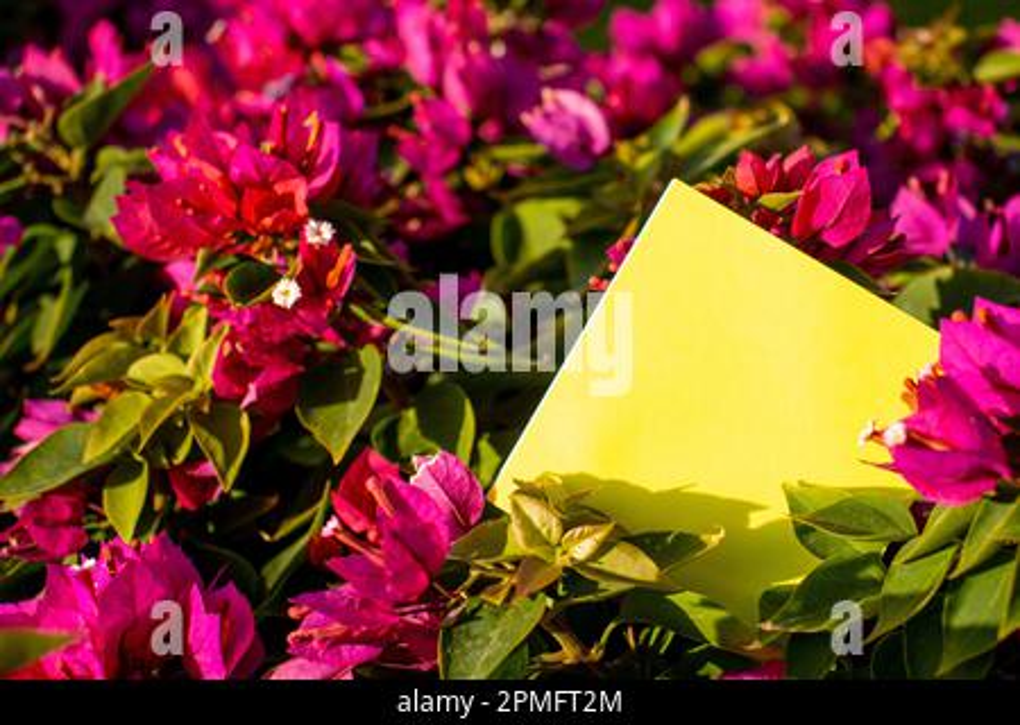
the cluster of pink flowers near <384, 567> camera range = 19.0 inches
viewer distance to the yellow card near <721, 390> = 19.9 inches
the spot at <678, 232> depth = 19.9 inches
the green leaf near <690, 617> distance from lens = 19.3 inches
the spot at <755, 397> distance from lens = 19.9 inches
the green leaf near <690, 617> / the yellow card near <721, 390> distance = 2.1 inches
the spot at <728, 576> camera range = 20.0 inches
